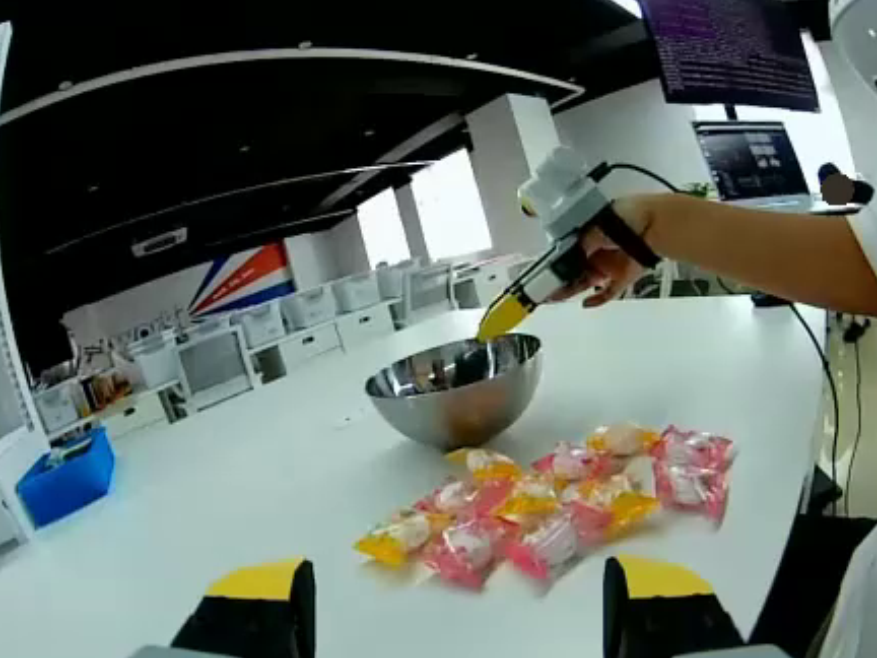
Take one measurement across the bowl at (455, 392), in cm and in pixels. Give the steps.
Physical size ≈ 16.0 cm
Opposite edges: (377, 407), (537, 382)
Apparent size = √((537 − 377)² + (407 − 382)²) = 162 px
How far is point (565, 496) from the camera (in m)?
0.31
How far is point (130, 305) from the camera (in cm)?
504.5
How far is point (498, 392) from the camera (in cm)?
39.1
